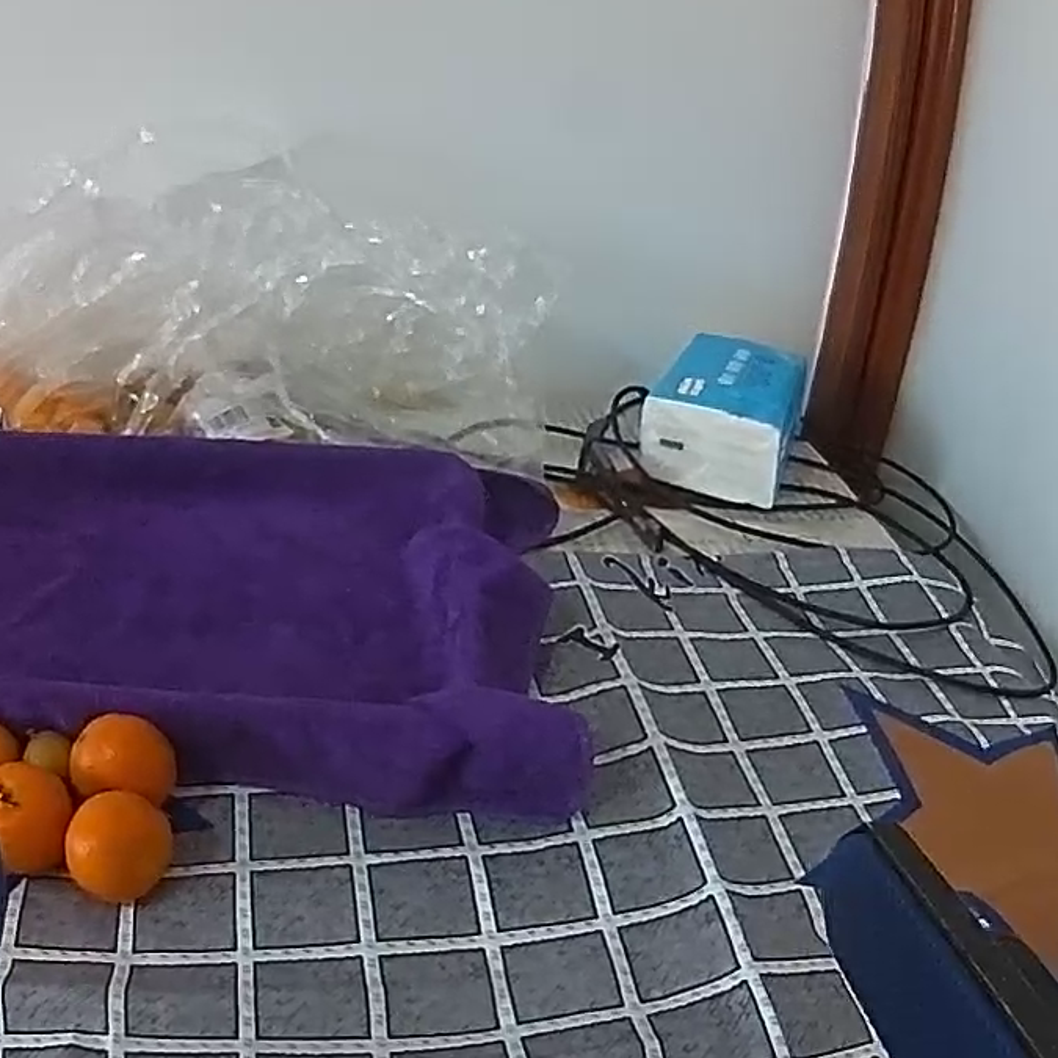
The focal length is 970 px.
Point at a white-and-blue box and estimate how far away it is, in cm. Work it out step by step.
Pixel: (723, 417)
Edges: (648, 391), (793, 438)
Span in the image = √((793 − 648)² + (438 − 391)²) = 152 px
Physical span ≈ 9.3 cm
Depth = focal length × physical span / span in the image = 970 × 9.3 / 152 = 59.3 cm
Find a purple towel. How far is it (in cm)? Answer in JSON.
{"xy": [322, 621], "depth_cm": 45.5}
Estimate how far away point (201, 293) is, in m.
0.599
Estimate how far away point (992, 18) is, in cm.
50.4
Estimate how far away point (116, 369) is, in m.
0.601
